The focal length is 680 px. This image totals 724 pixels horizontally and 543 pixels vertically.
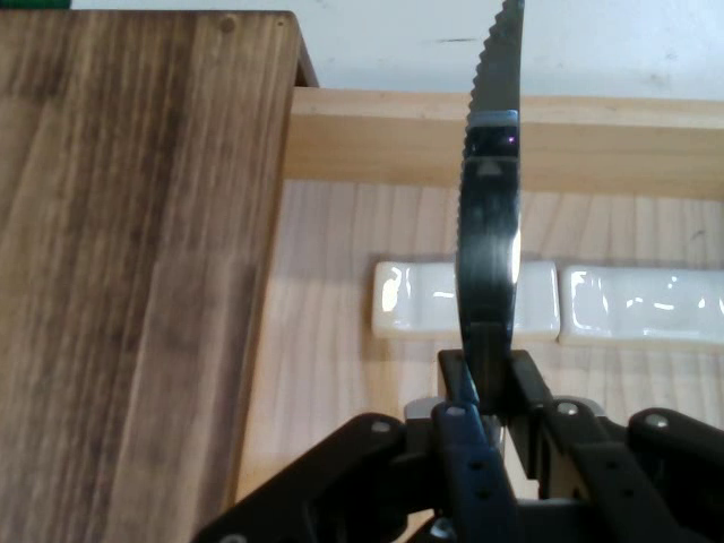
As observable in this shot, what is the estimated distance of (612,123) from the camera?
0.345 m

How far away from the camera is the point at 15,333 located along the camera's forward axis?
32.2cm

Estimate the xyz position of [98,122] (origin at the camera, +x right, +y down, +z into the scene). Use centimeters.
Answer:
(-13.2, -7.4, 34.6)

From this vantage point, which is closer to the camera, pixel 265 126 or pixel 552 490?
pixel 552 490

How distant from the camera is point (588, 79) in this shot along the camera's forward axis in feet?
1.529

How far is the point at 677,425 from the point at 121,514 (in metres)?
0.241

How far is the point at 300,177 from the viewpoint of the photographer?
0.438 metres

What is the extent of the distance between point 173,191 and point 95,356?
0.085 meters

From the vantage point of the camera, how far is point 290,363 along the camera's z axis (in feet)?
1.358

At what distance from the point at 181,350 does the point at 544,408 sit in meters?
0.207

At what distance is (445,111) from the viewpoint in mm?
358

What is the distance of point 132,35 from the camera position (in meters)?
0.358

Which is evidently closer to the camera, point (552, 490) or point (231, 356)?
point (552, 490)

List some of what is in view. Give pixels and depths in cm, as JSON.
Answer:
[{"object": "open wooden drawer", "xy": [373, 143], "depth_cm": 38.8}, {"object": "silver table knife", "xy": [490, 238], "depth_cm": 16.0}, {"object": "dark wooden cabinet", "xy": [126, 261], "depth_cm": 32.4}]

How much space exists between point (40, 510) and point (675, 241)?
0.364 m

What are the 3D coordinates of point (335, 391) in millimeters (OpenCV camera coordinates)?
(-16, 72, 407)

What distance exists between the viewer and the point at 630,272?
389mm

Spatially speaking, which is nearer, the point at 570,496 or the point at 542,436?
the point at 570,496
